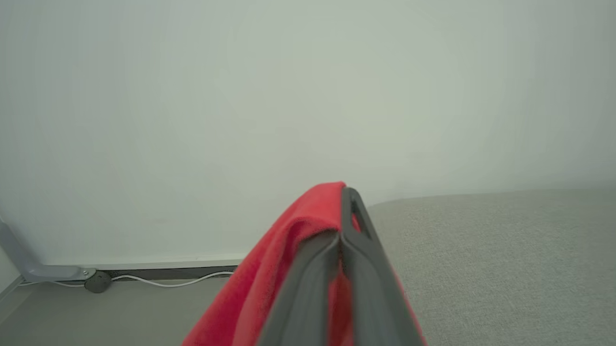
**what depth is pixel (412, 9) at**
approximately 17.8 inches

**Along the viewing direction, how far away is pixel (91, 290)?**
approximately 29.5 inches

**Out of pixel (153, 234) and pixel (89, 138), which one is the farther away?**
pixel (153, 234)

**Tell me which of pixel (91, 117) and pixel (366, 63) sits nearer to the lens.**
pixel (366, 63)

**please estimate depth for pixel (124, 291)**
approximately 29.8 inches

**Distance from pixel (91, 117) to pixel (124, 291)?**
approximately 17.6 inches

